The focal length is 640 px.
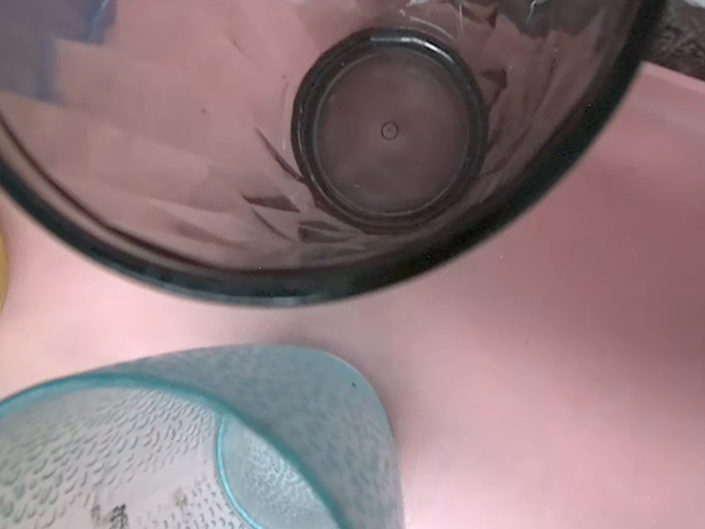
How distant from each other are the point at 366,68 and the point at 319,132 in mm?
24

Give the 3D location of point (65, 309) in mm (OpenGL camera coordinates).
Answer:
(-94, -13, -219)

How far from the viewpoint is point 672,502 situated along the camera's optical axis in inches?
7.49

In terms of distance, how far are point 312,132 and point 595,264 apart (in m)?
0.095

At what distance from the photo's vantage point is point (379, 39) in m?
0.200

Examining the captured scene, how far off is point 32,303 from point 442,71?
152 millimetres

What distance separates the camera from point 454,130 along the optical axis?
198 mm

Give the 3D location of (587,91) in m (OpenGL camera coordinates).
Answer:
(0.023, 0.016, -0.061)

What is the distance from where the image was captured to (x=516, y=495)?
0.647ft

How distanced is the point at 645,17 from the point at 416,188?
14.1 cm

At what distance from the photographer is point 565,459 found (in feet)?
0.639

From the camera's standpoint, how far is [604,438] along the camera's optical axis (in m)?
0.193

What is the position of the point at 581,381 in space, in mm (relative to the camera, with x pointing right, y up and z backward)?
(70, -33, -194)

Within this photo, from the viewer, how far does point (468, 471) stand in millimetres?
199

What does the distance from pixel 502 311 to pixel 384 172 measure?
0.054m

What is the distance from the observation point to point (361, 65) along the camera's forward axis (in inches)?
7.93

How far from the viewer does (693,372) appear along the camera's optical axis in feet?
0.619
